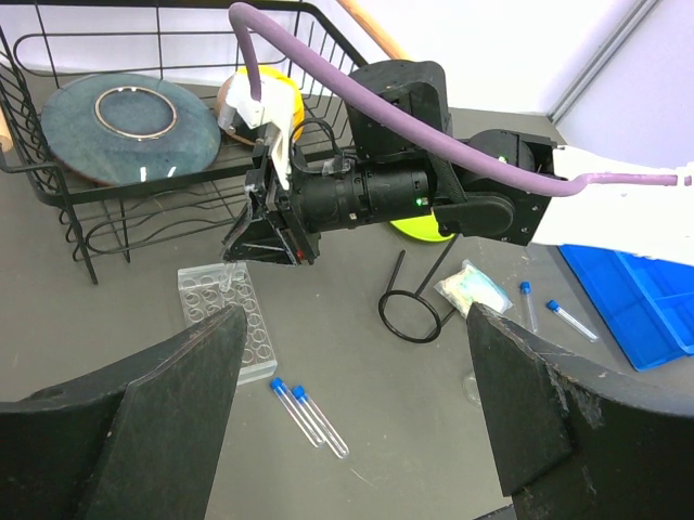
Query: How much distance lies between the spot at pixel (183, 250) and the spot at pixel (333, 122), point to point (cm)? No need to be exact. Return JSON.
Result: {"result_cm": 37}
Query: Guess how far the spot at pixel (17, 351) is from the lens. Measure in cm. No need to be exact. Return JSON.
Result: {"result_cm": 40}
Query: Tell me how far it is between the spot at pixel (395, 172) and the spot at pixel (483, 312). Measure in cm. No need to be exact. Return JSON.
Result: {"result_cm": 21}
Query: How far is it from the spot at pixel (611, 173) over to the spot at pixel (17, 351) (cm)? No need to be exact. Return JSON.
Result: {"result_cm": 53}
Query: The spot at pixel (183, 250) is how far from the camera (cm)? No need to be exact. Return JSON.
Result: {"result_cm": 52}
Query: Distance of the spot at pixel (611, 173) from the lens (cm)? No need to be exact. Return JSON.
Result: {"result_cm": 28}
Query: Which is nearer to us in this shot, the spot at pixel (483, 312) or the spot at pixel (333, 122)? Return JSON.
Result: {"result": "spot at pixel (483, 312)"}
